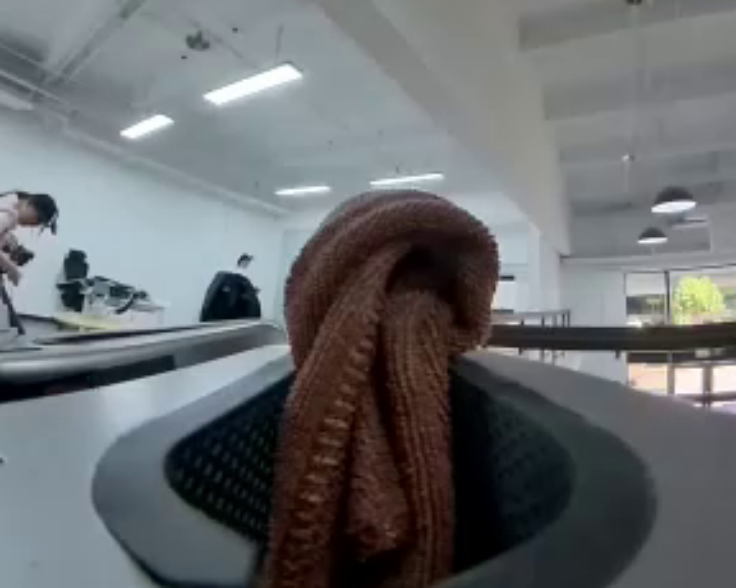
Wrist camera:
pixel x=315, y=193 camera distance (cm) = 720
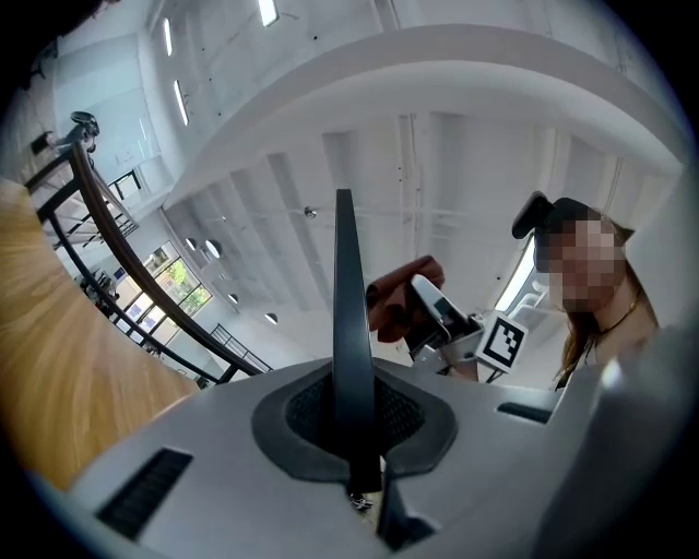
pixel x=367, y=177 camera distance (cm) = 224
